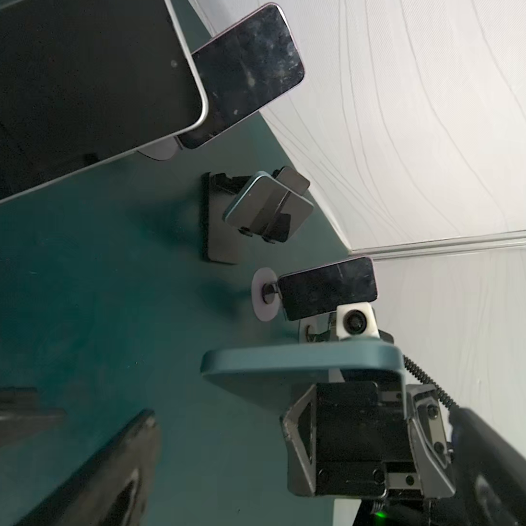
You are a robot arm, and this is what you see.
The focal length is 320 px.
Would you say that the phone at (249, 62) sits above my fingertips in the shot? Yes
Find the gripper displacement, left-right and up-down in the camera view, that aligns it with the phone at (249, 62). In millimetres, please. Left 48mm, then up 96mm
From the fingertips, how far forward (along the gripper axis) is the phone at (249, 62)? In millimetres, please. 290mm
